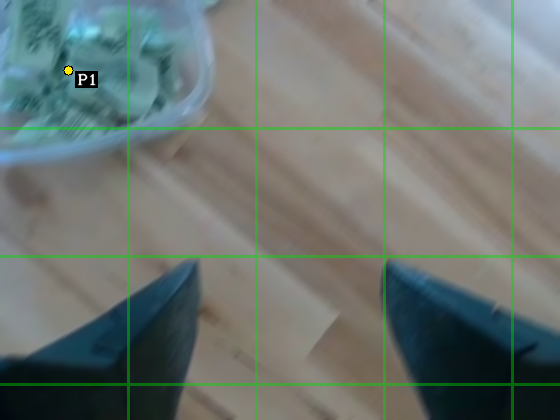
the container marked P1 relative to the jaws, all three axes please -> 4.8 inches left, 2.2 inches up and 5.3 inches forward in the gripper frame.
